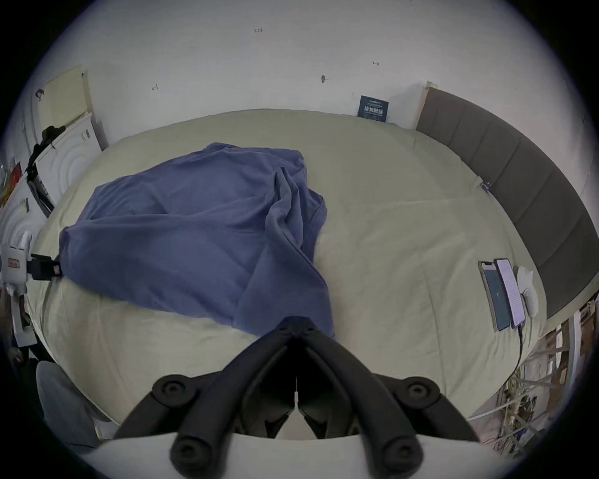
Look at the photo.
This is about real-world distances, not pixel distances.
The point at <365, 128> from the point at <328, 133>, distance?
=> 0.218 metres.
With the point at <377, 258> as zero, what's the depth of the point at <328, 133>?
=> 0.274 metres.
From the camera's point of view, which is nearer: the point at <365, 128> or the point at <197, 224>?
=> The point at <197, 224>.
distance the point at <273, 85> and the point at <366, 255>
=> 0.968 metres.
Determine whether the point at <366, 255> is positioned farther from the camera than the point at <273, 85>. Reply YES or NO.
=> NO.
